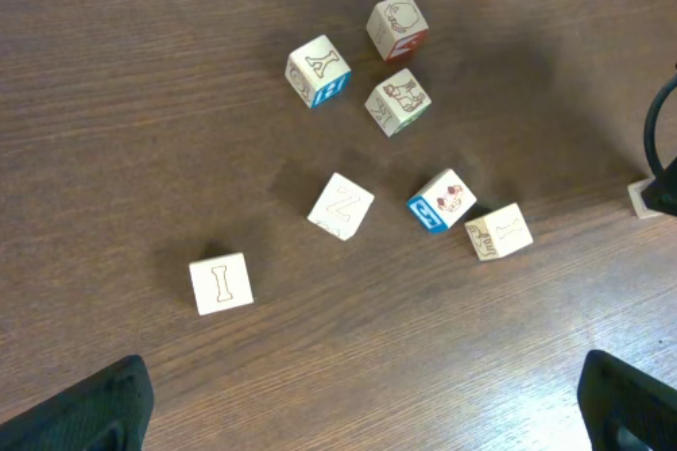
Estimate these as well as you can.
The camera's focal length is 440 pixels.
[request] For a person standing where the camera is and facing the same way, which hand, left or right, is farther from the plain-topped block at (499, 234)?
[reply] left
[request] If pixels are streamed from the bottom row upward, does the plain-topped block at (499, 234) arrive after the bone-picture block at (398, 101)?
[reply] no
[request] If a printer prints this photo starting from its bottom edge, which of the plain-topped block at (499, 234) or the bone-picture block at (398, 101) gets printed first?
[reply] the plain-topped block
